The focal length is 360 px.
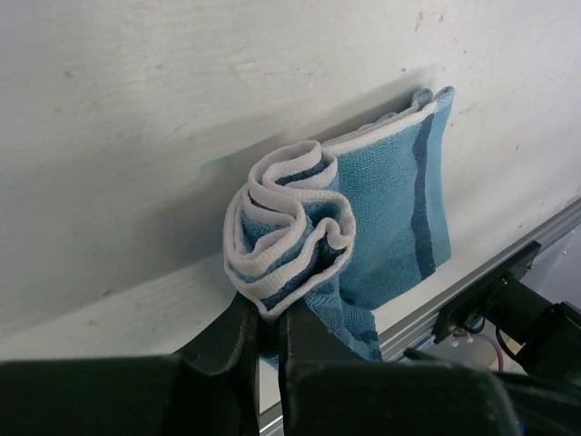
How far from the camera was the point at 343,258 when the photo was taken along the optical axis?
0.124 metres

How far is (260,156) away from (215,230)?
3.6cm

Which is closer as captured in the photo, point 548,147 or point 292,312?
point 292,312

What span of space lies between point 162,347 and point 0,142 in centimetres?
11.4

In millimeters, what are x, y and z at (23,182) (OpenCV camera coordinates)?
(-78, -11, 99)

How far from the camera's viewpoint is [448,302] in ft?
1.303

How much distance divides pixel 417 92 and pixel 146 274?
148 mm

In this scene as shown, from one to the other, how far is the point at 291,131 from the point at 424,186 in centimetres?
9.0

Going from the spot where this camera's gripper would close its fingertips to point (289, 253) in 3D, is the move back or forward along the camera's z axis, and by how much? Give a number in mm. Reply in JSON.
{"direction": "back", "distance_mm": 34}

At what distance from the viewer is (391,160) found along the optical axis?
168 millimetres

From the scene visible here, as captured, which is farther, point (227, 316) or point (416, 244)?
point (416, 244)

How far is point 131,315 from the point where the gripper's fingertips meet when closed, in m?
0.064

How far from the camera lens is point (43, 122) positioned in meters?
0.094

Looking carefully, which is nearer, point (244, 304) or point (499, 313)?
point (244, 304)

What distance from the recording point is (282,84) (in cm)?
13.0

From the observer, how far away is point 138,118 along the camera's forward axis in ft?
0.354

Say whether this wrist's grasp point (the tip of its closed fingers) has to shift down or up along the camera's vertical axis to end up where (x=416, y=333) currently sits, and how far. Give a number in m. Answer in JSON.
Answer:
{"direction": "down", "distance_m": 0.101}

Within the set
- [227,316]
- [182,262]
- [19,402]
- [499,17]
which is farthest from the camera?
[499,17]

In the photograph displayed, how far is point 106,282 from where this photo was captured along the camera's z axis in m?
0.133

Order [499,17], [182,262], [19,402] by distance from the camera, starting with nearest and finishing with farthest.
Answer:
[19,402]
[182,262]
[499,17]

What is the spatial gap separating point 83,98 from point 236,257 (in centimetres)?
6.3

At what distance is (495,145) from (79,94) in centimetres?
26.5

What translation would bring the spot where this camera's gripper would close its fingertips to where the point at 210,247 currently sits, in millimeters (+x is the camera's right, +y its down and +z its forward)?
(-29, -13, 5)

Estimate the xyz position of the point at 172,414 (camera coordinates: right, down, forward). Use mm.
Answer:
(-11, 18, 32)

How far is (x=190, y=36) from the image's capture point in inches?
4.08

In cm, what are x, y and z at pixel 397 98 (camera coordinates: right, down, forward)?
(4.9, -5.9, 17.0)

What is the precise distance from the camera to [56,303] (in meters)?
0.126
